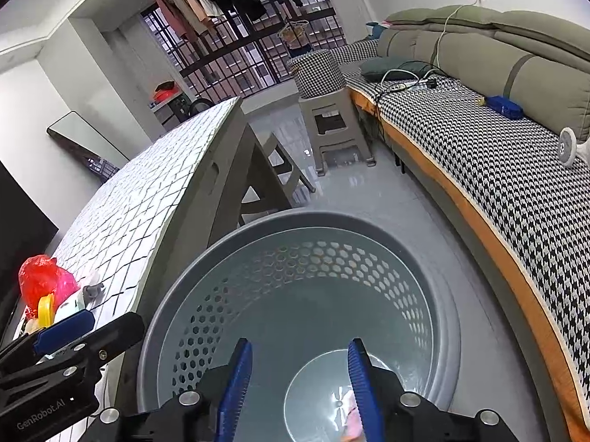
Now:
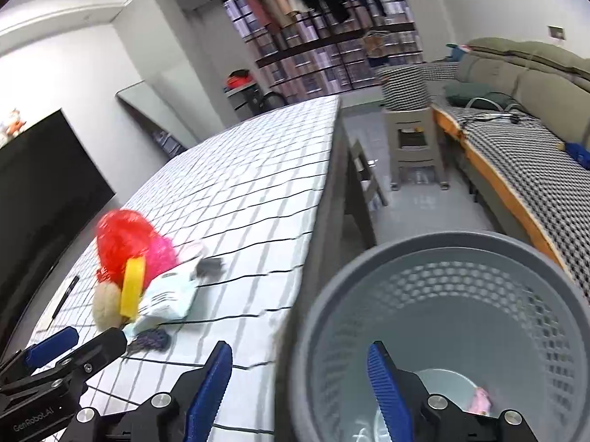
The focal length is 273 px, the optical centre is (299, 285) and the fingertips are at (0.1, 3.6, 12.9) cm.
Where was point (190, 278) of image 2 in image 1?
[76, 305]
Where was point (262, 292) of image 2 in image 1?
[119, 307]
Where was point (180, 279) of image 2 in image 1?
[70, 307]
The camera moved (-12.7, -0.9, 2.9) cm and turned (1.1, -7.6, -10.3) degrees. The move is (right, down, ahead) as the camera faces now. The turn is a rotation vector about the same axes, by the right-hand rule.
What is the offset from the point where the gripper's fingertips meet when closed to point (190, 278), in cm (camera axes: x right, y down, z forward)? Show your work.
In image 1: (76, 305)
Lens distortion: too large to triangulate
Depth ≈ 24.3 cm
Right of the camera ≈ -10.3 cm
Down from the camera ≈ -0.6 cm
Offset = (right, down, depth) - fingertips = (-10.3, -0.6, 24.3) - (0.1, 3.6, 12.9) = (-10.4, -4.2, 11.4) cm
Between the fingers? no
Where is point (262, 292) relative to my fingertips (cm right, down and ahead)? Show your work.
In image 1: (119, 307)
Lens distortion: too large to triangulate
Depth ≈ 23.5 cm
Right of the camera = (x - centre x) × depth / focal length = (262 - 299) × 23.5 / 273 = -3.2 cm
Down from the camera = (y - centre y) × depth / focal length = (292 - 285) × 23.5 / 273 = 0.6 cm
Offset = (right, down, depth) - fingertips = (-3.2, 0.6, 23.5) - (0.1, 3.6, 12.9) = (-3.3, -3.0, 10.6) cm
Between the fingers? no
